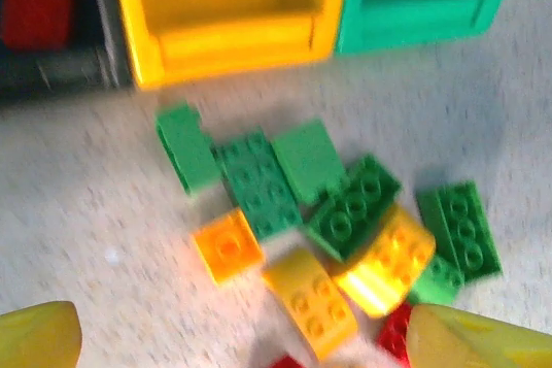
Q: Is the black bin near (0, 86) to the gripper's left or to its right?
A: left
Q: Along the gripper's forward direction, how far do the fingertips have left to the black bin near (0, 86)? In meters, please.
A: 0.129 m
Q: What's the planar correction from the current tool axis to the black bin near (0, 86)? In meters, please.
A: 0.122 m left; 0.023 m up
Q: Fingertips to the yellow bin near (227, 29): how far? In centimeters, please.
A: 17.0 cm
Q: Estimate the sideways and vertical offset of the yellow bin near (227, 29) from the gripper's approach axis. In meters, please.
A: 0.010 m left; 0.046 m up
